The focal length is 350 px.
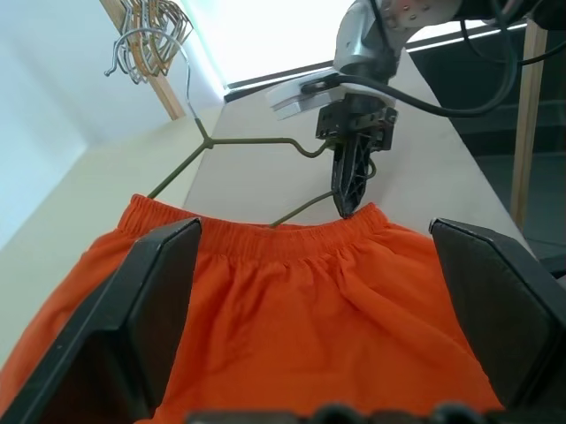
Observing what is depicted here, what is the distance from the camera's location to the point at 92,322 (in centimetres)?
6.1

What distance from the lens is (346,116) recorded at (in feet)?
1.009

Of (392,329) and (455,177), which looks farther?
(455,177)

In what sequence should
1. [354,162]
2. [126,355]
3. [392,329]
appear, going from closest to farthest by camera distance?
[126,355] < [392,329] < [354,162]

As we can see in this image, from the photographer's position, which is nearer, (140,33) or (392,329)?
(392,329)

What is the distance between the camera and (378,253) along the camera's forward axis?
28.8 centimetres

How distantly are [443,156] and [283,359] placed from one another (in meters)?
0.286

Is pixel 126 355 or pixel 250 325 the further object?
pixel 250 325

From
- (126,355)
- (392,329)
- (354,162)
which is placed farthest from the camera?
(354,162)

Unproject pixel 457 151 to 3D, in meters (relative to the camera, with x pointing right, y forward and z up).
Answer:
(0.200, 0.390, 0.069)

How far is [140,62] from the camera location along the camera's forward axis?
0.622 meters

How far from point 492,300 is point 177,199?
49.9 centimetres

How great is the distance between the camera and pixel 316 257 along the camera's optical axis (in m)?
0.314

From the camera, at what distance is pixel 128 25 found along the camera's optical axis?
2.150 ft

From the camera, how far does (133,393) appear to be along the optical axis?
0.223 feet

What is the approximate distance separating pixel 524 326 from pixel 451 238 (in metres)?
0.033

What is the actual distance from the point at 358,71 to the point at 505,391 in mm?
291

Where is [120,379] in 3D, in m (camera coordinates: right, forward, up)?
(-0.031, 0.065, -0.032)

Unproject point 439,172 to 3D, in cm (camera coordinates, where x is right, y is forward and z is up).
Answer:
(17.2, 37.5, 4.3)

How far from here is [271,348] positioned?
0.265 meters

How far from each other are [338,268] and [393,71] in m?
0.192

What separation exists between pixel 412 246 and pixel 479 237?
0.709 ft

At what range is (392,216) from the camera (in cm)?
34.9
